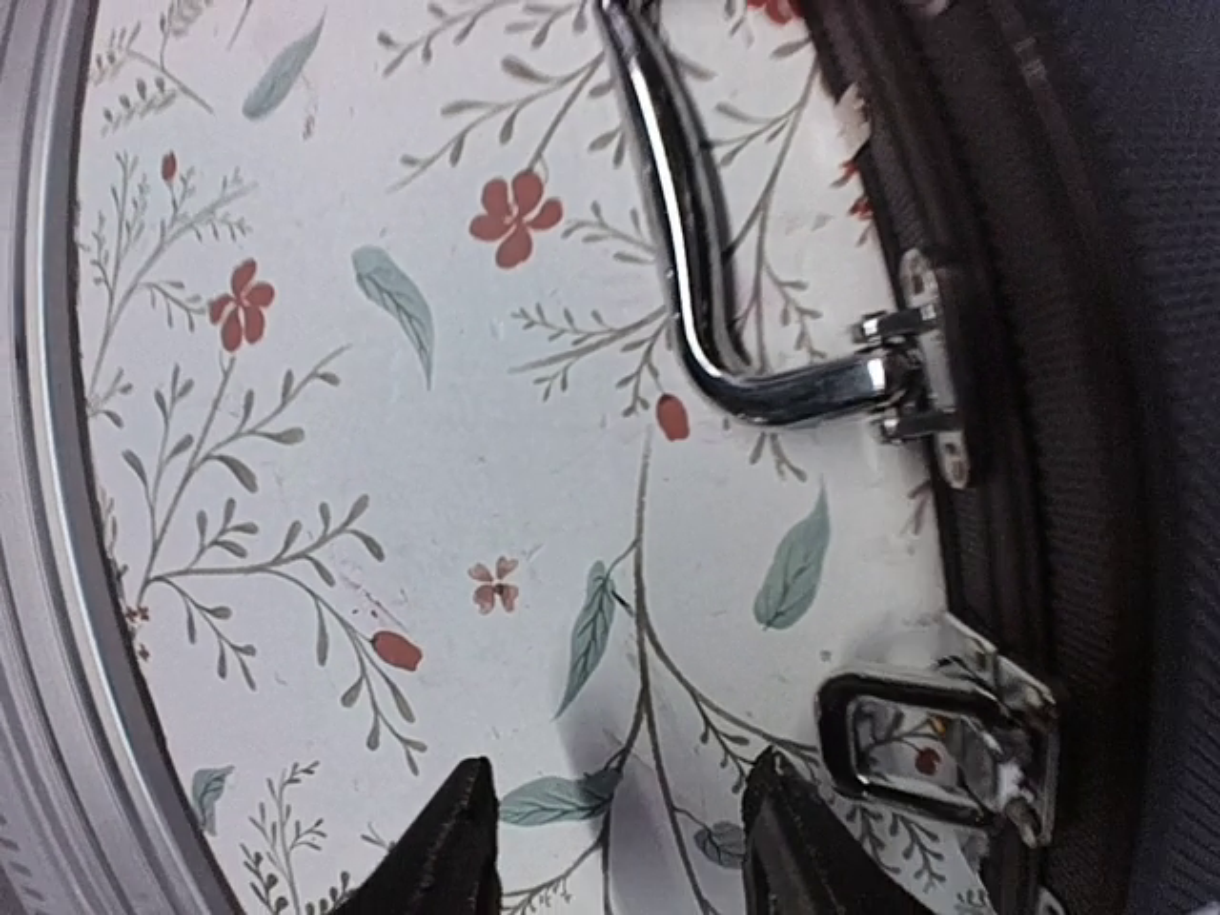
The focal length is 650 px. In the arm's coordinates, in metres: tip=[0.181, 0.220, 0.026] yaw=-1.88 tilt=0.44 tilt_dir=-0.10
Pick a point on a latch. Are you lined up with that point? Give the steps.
Latch: pixel (933, 734)
Spot straight below the gripper: (632, 726)
Error right in the picture ≈ 0.059 m
Error up in the picture ≈ -0.005 m
Picture right, in the arm's axes = (cos(yaw), sin(yaw)) = (cos(-1.88), sin(-1.88)) = (-0.304, -0.953)
Picture up, in the arm's axes = (-sin(yaw), cos(yaw)) = (0.953, -0.304)
Move = error right × picture right + error up × picture up = 0.059 × (-0.304, -0.953) + (-0.005) × (0.953, -0.304) = (-0.023, -0.055) m
Target = tip + move = (0.181, 0.220) + (-0.023, -0.055) = (0.158, 0.165) m
Length of the move = √((-0.023)² + (-0.055)²) = 0.060 m
Lined up (within 0.02 m)? 0.060 ≥ 0.02, so no
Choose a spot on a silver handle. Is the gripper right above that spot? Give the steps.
Silver handle: pixel (677, 210)
Spot straight below the gripper: (632, 726)
Error right in the picture ≈ 0.010 m
Error up in the picture ≈ 0.093 m
Picture right, in the arm's axes = (cos(yaw), sin(yaw)) = (cos(-1.88), sin(-1.88)) = (-0.304, -0.953)
Picture up, in the arm's axes = (-sin(yaw), cos(yaw)) = (0.953, -0.304)
Move = error right × picture right + error up × picture up = 0.010 × (-0.304, -0.953) + 0.093 × (0.953, -0.304) = (0.086, -0.038) m
Target = tip + move = (0.181, 0.220) + (0.086, -0.038) = (0.267, 0.182) m
Length of the move = √(0.086² + (-0.038)²) = 0.094 m
Lined up (within 0.02 m)? 0.094 ≥ 0.02, so no
